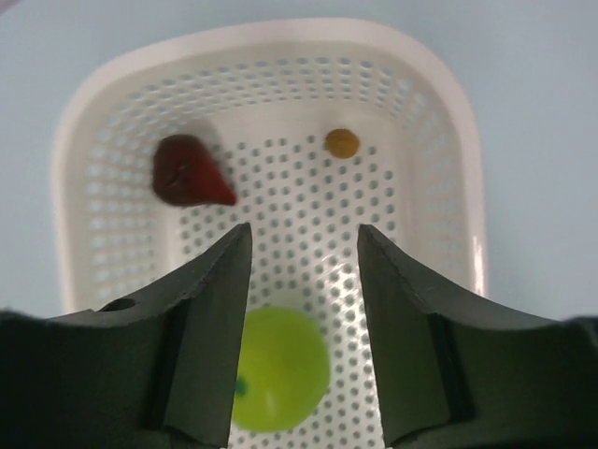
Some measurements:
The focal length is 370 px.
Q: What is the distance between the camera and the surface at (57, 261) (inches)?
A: 12.6 inches
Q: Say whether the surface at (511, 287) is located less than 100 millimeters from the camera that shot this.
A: Nope
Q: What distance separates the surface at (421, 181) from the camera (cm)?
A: 23.8 centimeters
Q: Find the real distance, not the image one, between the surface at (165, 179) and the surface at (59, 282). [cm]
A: 16.7 centimeters
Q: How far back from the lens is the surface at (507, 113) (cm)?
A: 24.6 centimeters
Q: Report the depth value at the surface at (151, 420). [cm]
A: 6.6 centimeters
